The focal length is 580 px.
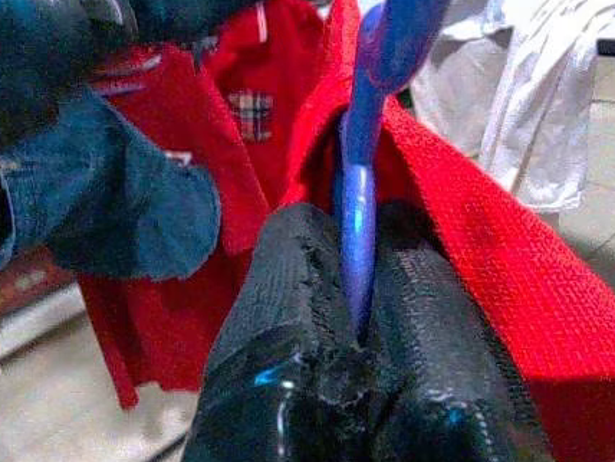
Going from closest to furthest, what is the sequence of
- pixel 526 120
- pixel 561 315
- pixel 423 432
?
pixel 423 432
pixel 561 315
pixel 526 120

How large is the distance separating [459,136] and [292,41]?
0.297 m

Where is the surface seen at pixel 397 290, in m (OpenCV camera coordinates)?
(0.011, 0.007, 0.070)

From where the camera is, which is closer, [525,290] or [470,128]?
[525,290]

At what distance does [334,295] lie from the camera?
0.068m

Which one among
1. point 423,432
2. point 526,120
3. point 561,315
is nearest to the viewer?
point 423,432

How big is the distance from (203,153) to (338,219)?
0.777 meters

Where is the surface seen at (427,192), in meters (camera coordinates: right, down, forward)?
(0.018, -0.006, 0.085)

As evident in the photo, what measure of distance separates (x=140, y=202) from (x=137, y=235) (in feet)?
0.207

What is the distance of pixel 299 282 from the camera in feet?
0.221

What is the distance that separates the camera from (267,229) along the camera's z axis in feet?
0.261

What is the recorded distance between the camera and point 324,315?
0.064 meters

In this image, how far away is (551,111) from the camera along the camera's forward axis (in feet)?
2.292

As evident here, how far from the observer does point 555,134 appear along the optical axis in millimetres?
722

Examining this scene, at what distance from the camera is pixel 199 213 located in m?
0.832

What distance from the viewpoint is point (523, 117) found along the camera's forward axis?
2.311 ft

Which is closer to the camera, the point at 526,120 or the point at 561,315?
the point at 561,315

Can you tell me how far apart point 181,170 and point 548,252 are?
2.550 ft

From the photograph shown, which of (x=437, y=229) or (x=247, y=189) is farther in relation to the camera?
(x=247, y=189)

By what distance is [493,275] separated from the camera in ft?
0.268

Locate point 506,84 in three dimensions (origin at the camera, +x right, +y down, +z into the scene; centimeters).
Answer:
(24.6, -18.2, 70.1)
